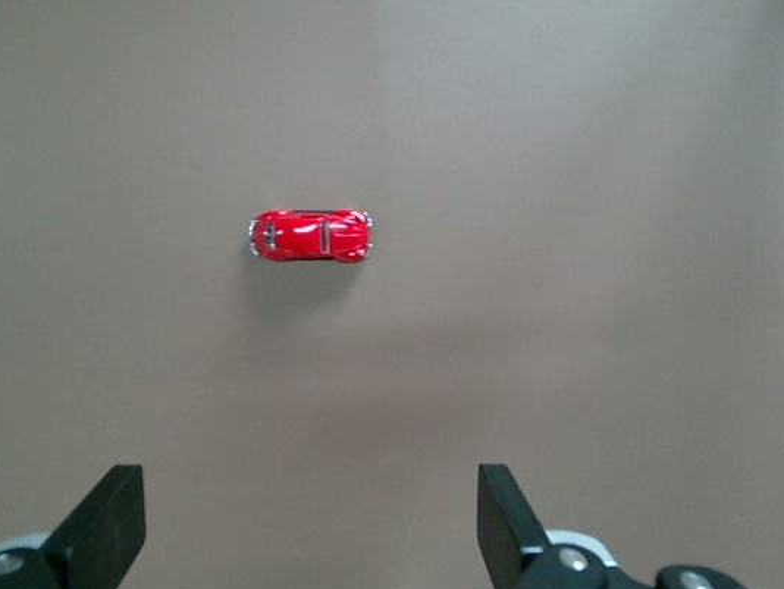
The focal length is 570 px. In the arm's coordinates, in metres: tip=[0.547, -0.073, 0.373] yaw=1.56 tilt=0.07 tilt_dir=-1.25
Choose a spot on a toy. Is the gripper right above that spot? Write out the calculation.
Toy: pixel (282, 234)
Going straight down, the gripper lands at: (364, 283)
Gap right in the image ≈ -0.070 m
Gap up in the image ≈ 0.049 m
Image right, in the arm's axes = (cos(yaw), sin(yaw)) = (cos(1.56), sin(1.56)) = (0.011, 1.000)
Image up, in the arm's axes = (-sin(yaw), cos(yaw)) = (-1.000, 0.011)
Move = gap right × image right + gap up × image up = -0.070 × (0.011, 1.000) + 0.049 × (-1.000, 0.011) = (-0.050, -0.069) m
New position = tip + move = (0.547, -0.073) + (-0.050, -0.069) = (0.497, -0.142) m
Length of the move = √((-0.050)² + (-0.069)²) = 0.085 m
Lined up (within 0.02 m)? 0.085 ≥ 0.02, so no
